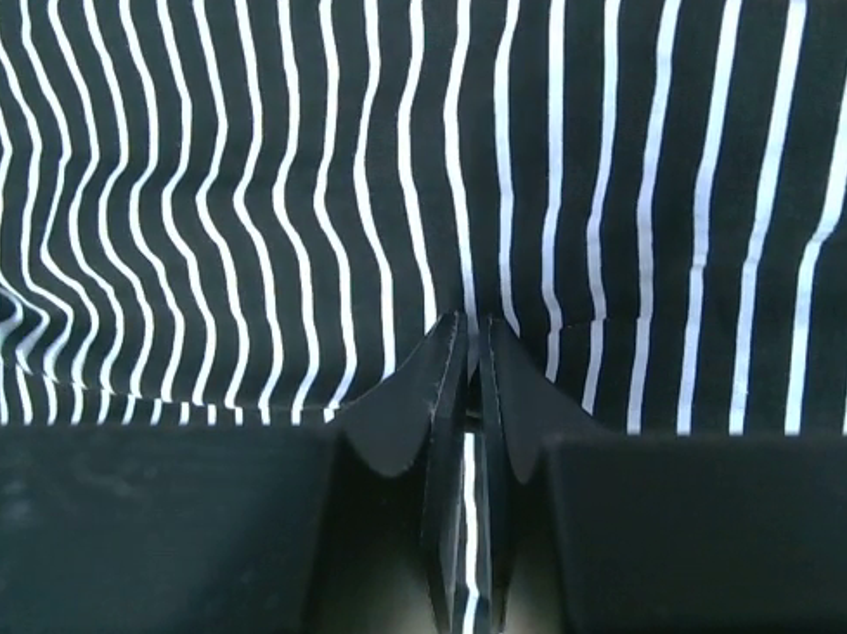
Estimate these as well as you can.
forward reach from the jaw tips to the striped cloth at pixel <740, 200> = 12 millimetres.
the striped cloth at pixel <740, 200> left-right relation to gripper = Right.
